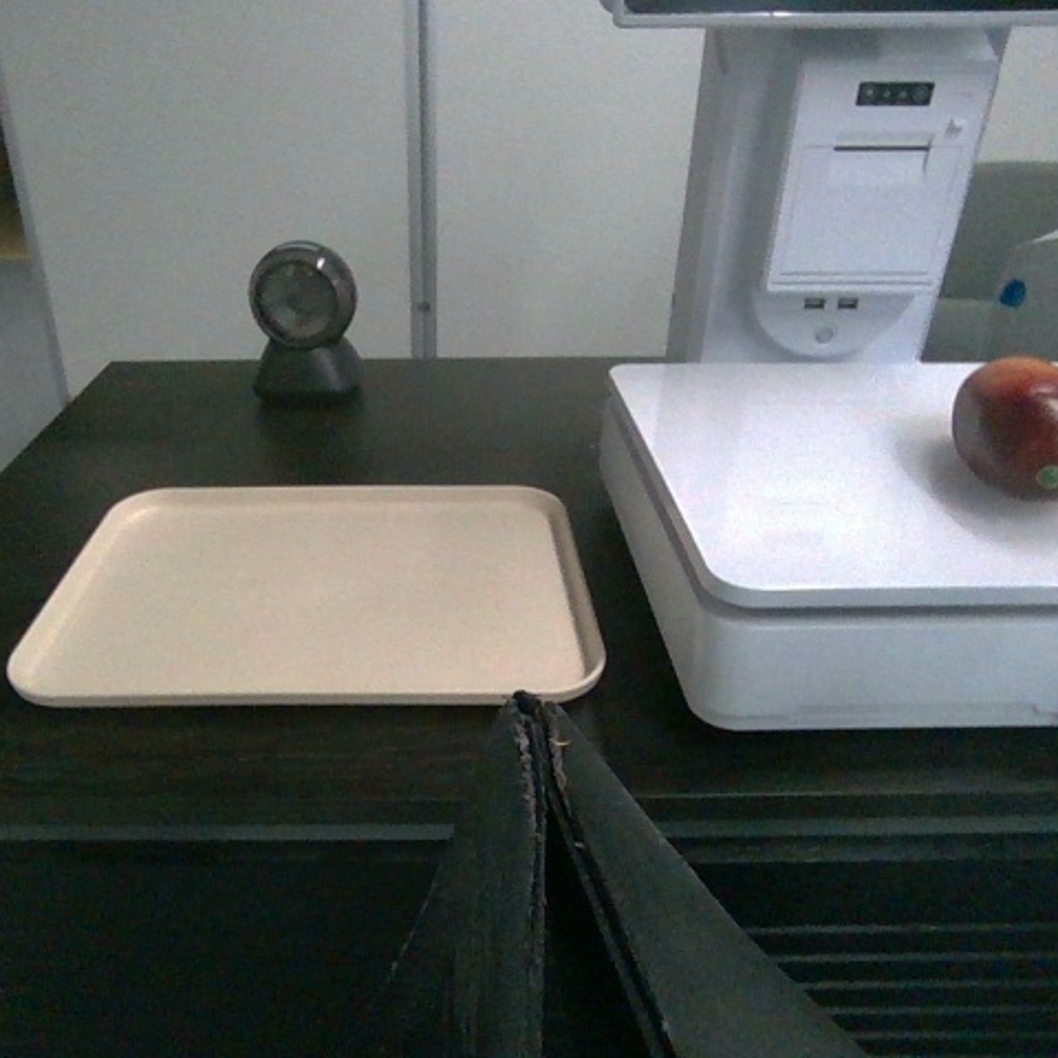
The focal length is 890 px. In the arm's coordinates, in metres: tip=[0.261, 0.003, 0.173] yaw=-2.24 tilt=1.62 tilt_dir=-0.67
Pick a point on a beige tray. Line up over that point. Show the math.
Beige tray: at (307, 591)
Spot straight below the gripper: below the picture
Offset right in the picture ≈ -0.087 m
Offset up in the picture ≈ 0.377 m
Picture right, in the arm's axes = (cos(yaw), sin(yaw)) = (cos(-2.24), sin(-2.24)) = (-0.620, -0.784)
Picture up, in the arm's axes = (-sin(yaw), cos(yaw)) = (0.784, -0.620)
Move = offset right · picture right + offset up · picture up = -0.087 · (-0.620, -0.784) + 0.377 · (0.784, -0.620) = (0.350, -0.166) m
New position = tip + move = (0.261, 0.003) + (0.350, -0.166) = (0.611, -0.163) m
Distance to move = √(0.350² + (-0.166)²) = 0.387 m
Already lined up (within 0.02 m)? 0.387 ≥ 0.02, so no
